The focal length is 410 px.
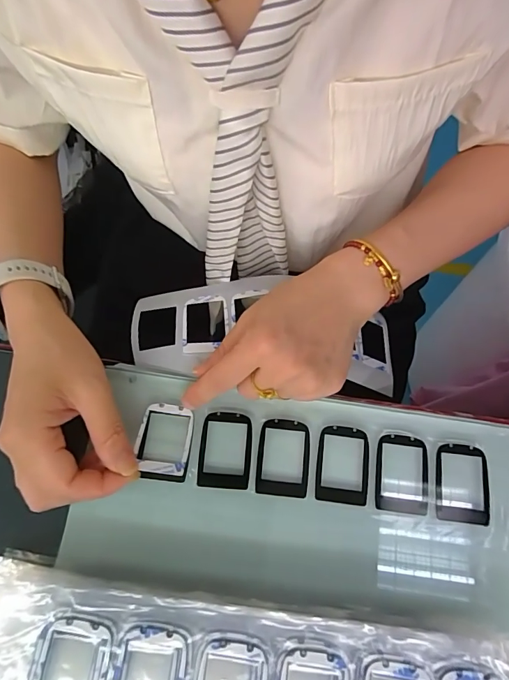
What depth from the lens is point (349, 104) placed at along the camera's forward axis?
217 millimetres

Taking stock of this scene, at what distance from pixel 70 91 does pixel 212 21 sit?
0.333 ft

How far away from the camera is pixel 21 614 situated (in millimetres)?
215

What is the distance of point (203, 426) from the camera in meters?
0.29

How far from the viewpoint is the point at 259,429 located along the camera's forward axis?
0.29 m

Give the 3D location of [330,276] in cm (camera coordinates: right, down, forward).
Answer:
(5.2, -4.3, 27.9)

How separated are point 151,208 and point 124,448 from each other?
237mm

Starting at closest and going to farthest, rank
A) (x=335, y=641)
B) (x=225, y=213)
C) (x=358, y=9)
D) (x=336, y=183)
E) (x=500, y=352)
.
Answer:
(x=358, y=9), (x=335, y=641), (x=336, y=183), (x=225, y=213), (x=500, y=352)

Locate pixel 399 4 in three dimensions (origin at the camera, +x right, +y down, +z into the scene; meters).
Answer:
(0.066, -0.153, 0.185)

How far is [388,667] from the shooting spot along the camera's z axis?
0.693 feet

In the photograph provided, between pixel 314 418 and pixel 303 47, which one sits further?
pixel 314 418

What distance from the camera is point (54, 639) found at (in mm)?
213

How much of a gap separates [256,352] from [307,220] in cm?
11.1

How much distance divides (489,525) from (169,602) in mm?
213

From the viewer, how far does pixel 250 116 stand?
0.22 metres

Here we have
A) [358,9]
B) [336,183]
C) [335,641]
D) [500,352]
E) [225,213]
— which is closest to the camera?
[358,9]

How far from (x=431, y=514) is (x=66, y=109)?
35.8 cm

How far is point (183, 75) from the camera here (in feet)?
0.71

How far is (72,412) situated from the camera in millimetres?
249

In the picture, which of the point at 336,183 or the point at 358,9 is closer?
the point at 358,9

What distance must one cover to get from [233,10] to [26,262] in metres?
0.20

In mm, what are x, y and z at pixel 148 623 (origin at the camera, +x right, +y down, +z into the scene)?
(-57, 152, 218)

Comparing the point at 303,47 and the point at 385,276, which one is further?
the point at 385,276
